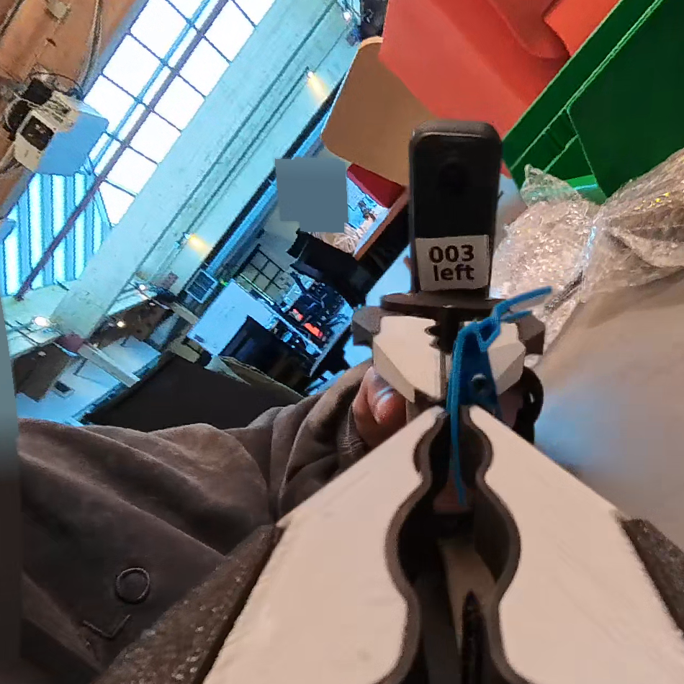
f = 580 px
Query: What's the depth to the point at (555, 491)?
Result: 93 mm
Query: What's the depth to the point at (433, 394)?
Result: 186 mm
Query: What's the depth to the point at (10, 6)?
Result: 4813 mm
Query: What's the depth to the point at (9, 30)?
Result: 4830 mm
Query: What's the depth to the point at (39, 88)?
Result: 4550 mm
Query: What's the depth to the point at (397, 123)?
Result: 1161 mm
